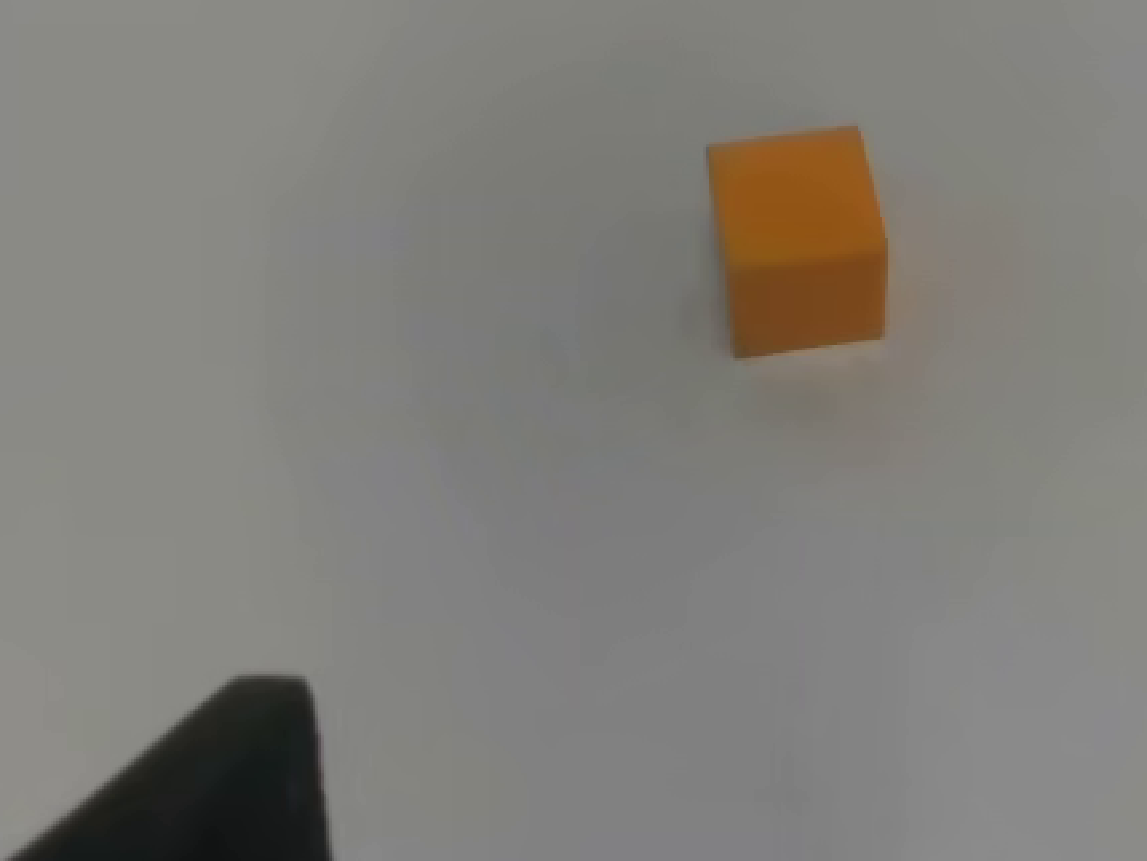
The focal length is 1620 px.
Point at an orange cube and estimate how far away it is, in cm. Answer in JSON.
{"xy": [798, 236], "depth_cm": 37.4}
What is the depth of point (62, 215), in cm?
43.3
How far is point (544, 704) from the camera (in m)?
0.347
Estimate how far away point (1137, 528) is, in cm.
37.0
